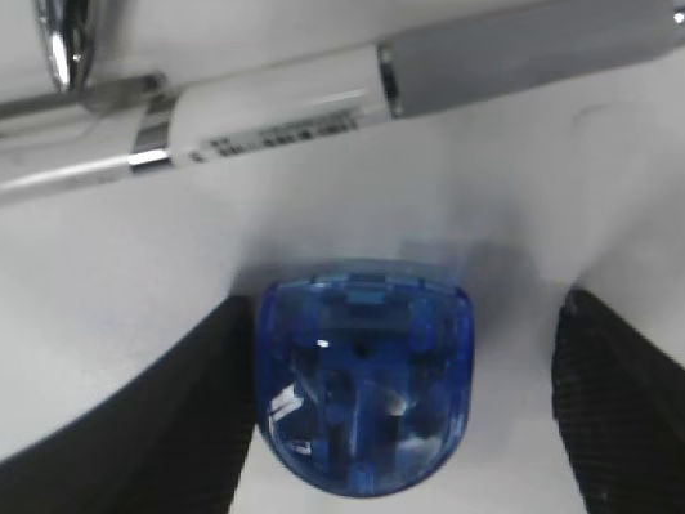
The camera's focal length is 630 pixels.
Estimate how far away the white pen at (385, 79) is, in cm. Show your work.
Physical span ≈ 1.1 cm
Opposite edges: (378, 43), (393, 119)
Span in the image = √((393 − 378)² + (119 − 43)²) = 77 px
Distance from the camera = focal length × physical span ÷ span in the image = 630 × 1.1 ÷ 77 = 9.0 cm
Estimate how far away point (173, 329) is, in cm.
12.0
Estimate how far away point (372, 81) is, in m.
0.089
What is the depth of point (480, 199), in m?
0.107
